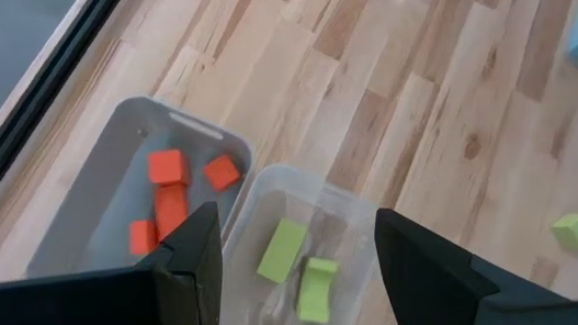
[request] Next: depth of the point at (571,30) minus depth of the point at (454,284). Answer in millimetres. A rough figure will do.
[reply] 428
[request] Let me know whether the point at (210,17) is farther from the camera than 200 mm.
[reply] yes
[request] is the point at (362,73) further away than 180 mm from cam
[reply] yes
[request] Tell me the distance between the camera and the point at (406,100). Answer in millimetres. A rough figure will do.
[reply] 448
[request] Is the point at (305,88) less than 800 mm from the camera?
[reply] yes
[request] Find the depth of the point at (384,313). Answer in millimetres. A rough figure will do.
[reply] 392
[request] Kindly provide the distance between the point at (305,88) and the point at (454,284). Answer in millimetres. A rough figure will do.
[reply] 389
